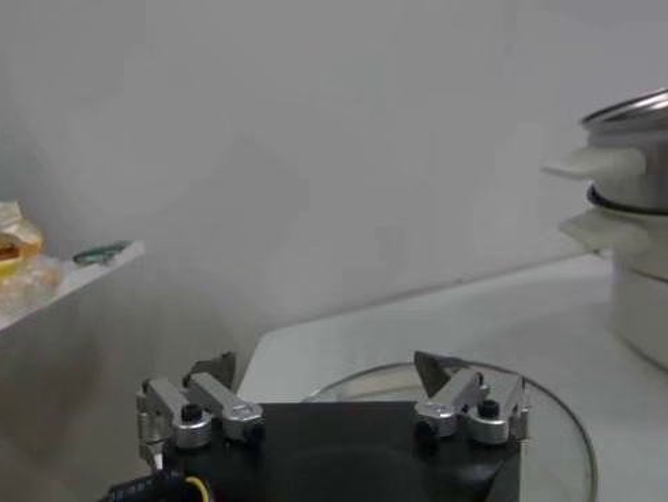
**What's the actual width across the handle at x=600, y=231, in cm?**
I'd say 2.9 cm.

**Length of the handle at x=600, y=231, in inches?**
I make the handle at x=600, y=231 about 2.9 in.

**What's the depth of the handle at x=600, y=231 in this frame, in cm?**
It's roughly 37.4 cm from the lens.

